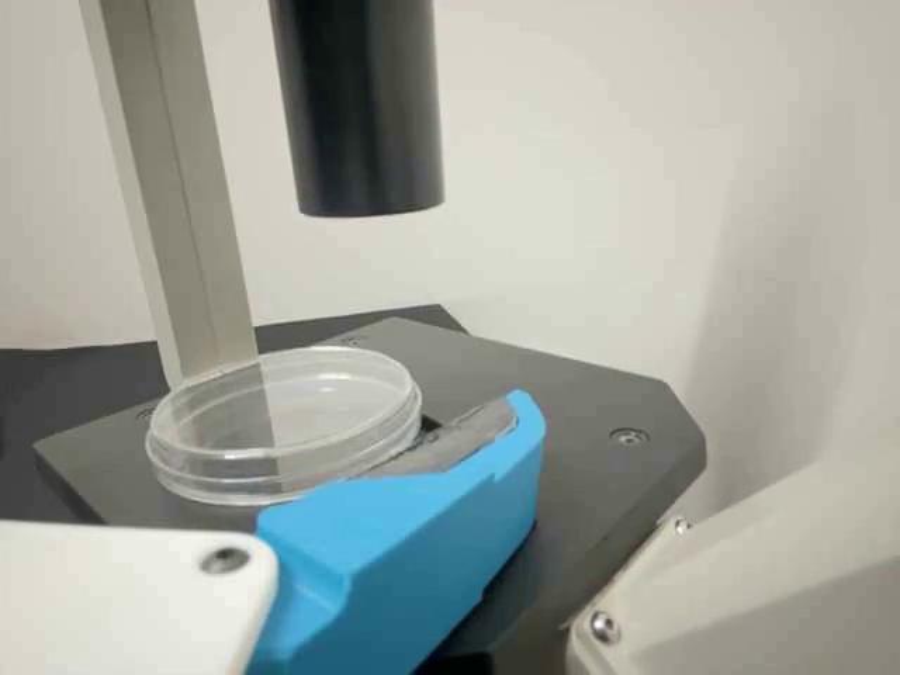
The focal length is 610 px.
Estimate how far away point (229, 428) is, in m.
0.223
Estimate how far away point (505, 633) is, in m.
0.126
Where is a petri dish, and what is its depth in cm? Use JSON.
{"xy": [296, 421], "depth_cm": 22.7}
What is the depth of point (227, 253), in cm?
29.4
